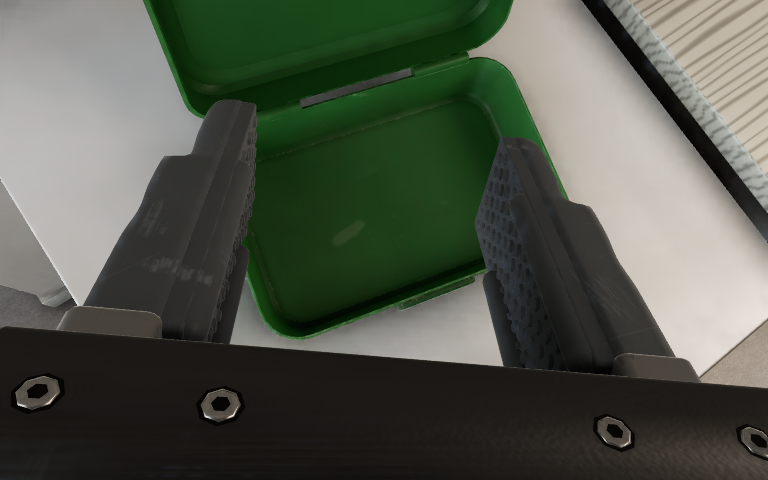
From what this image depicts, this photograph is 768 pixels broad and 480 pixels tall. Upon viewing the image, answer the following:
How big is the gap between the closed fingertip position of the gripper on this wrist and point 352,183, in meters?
0.25

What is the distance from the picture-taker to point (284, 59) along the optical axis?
36.7cm

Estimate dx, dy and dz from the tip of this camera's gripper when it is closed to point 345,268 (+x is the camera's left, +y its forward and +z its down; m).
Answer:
(0.023, 0.238, 0.038)

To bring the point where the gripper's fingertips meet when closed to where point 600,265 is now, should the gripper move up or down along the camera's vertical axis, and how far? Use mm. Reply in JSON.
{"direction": "down", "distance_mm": 24}

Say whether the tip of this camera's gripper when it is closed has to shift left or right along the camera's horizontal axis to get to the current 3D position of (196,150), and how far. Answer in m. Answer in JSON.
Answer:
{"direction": "left", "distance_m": 0.035}

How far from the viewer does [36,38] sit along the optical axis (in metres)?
0.40

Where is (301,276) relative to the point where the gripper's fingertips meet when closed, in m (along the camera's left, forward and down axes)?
(0.052, 0.232, 0.043)

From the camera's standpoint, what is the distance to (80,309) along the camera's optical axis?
0.256 ft

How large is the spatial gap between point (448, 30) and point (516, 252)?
30.5cm

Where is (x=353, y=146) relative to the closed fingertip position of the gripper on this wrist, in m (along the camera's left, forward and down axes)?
(0.019, 0.257, -0.047)

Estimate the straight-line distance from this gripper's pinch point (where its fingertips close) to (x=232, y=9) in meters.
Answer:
0.22

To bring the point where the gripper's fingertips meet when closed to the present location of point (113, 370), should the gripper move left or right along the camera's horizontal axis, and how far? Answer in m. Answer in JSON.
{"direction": "left", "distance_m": 0.026}

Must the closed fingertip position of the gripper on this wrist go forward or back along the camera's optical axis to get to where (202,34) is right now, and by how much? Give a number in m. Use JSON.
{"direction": "forward", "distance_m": 0.176}

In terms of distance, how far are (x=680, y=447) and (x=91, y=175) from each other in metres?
0.40

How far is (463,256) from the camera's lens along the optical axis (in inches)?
15.87

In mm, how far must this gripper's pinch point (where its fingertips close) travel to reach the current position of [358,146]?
262

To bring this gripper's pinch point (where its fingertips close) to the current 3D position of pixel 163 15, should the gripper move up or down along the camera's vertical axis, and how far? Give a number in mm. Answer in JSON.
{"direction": "up", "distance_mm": 98}

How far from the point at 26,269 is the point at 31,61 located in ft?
1.77

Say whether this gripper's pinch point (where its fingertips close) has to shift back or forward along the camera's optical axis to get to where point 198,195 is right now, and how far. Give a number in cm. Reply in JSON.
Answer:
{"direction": "back", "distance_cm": 4.8}

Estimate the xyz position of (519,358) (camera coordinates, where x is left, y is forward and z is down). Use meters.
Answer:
(-0.027, 0.118, 0.024)
